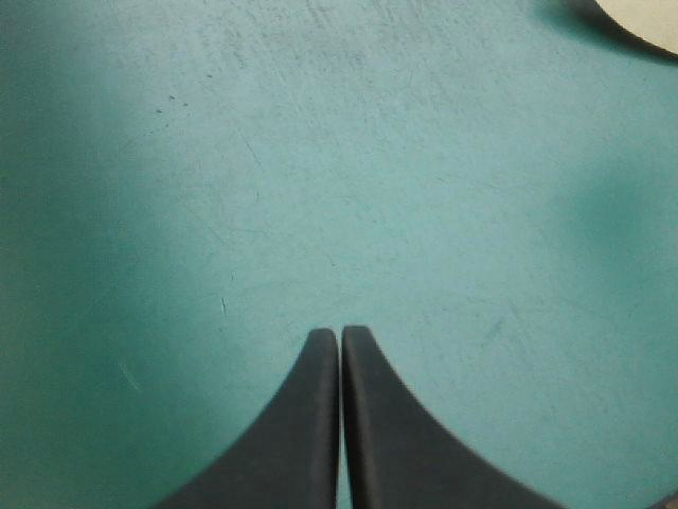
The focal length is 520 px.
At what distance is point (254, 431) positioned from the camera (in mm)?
77

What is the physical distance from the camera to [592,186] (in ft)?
1.10

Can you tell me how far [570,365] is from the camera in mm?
280

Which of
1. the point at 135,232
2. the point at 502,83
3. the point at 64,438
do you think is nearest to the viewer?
the point at 64,438

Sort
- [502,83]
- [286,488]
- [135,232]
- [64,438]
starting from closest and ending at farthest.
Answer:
1. [286,488]
2. [64,438]
3. [135,232]
4. [502,83]

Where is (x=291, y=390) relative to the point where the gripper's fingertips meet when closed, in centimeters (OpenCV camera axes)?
(-0.9, -0.4, -3.1)

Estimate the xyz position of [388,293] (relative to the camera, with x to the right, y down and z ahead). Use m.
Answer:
(0.030, 0.036, 0.291)

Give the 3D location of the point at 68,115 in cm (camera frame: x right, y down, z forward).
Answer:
(-16.6, -7.1, 33.0)

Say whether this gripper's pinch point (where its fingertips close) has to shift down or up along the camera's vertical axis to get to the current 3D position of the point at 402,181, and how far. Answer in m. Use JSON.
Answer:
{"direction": "up", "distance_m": 0.061}

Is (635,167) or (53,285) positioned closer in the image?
(53,285)

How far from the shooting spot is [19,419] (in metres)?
0.25

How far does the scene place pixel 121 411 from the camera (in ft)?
0.83

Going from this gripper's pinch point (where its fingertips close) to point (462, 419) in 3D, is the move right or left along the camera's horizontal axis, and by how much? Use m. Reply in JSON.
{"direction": "right", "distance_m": 0.062}

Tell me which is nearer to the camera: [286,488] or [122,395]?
[286,488]

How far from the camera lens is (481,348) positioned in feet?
0.92

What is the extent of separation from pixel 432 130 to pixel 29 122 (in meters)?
0.25

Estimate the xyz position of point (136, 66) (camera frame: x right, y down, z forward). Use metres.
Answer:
(-0.133, -0.109, 0.353)

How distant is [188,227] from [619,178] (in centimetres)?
27.2

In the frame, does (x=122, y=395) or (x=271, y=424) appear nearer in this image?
(x=271, y=424)

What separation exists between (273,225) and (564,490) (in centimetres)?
19.9

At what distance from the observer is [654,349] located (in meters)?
0.29

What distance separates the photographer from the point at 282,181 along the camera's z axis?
319 millimetres

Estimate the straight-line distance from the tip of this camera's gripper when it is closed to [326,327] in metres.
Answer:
0.16

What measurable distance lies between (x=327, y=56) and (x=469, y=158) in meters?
0.12

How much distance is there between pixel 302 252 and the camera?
0.978 ft

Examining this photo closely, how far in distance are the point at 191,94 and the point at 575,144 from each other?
256mm

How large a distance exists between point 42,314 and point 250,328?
10.6 cm
